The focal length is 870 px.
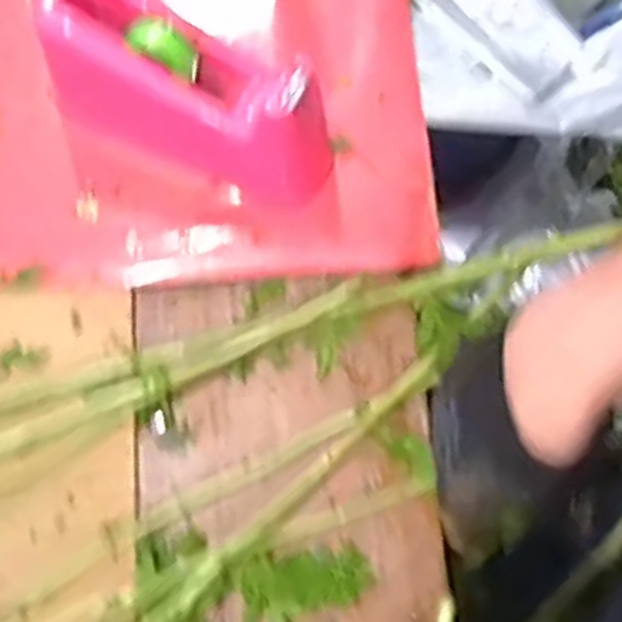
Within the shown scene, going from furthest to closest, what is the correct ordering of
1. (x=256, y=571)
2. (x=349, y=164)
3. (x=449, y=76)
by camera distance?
1. (x=449, y=76)
2. (x=349, y=164)
3. (x=256, y=571)

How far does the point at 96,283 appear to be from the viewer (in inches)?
23.15

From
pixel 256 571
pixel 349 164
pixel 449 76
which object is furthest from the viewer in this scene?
pixel 449 76

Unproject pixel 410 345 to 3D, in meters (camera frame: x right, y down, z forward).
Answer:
(0.067, 0.022, 0.593)

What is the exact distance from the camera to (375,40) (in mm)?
641

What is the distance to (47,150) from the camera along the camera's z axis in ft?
2.020

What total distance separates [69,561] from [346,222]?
28.0cm

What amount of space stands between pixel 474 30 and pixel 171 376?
525 mm

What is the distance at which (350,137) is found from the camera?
62.8cm

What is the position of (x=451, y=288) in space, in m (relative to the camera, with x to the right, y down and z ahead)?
(0.091, -0.016, 0.570)

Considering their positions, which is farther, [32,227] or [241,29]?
[241,29]

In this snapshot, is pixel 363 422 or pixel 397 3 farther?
pixel 397 3

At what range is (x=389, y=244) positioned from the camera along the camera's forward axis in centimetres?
59.8

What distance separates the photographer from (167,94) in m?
0.547

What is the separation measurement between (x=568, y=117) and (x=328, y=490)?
0.550 meters

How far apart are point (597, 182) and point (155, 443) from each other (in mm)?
1052

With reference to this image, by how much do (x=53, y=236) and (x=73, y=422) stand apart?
127mm

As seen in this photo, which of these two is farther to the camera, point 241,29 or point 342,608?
point 241,29

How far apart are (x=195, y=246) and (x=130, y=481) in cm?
15.6

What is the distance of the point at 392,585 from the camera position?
21.94 inches

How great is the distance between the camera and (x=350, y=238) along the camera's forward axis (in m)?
0.602

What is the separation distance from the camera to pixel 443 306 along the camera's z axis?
57.3 cm

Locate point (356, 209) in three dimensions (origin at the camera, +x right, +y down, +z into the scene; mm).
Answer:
(32, -72, 609)
